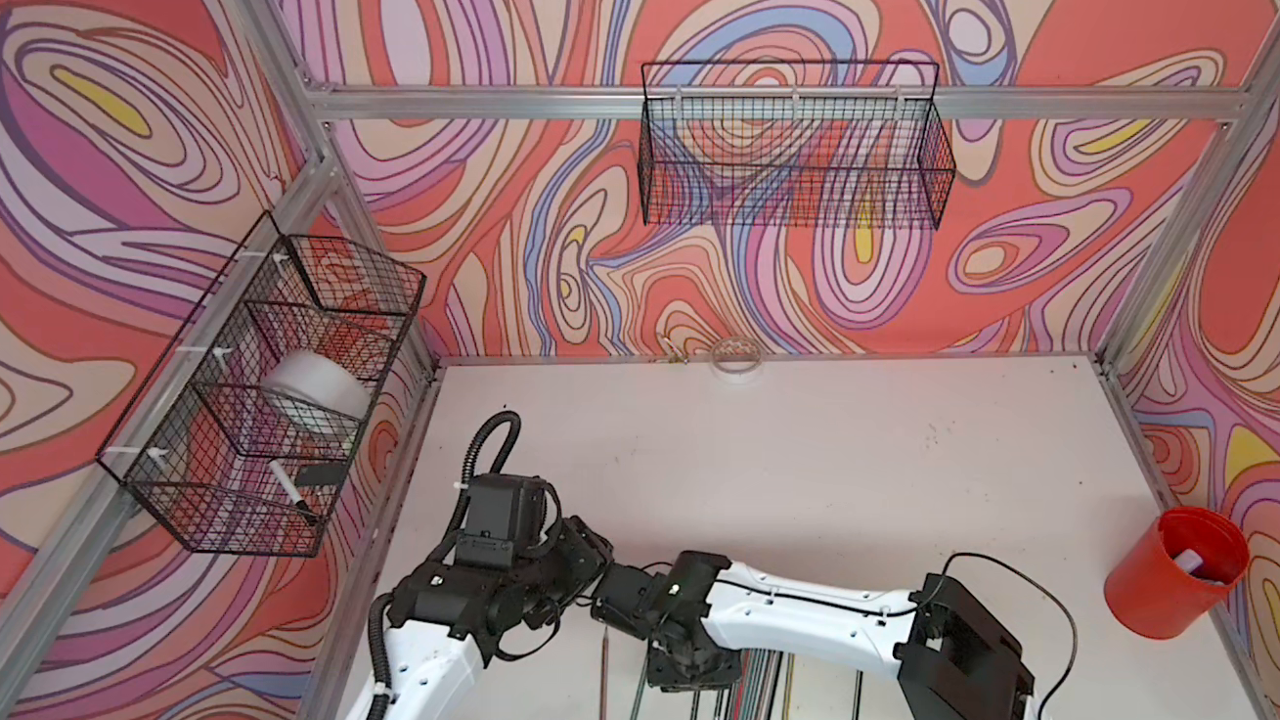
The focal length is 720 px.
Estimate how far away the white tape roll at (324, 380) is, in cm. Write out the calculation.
Edge pixels: (278, 360), (371, 401)
True size: about 10.6 cm
Apparent size = sqrt((371 - 278)^2 + (401 - 360)^2) = 102 px
Depth = focal length * true size / apparent size = 720 * 10.6 / 102 = 74.8 cm
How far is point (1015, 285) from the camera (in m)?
1.15
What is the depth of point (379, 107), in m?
0.89
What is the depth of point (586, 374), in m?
1.23
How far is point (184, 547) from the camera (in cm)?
68.8
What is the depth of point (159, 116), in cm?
69.3
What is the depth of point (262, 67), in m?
0.84
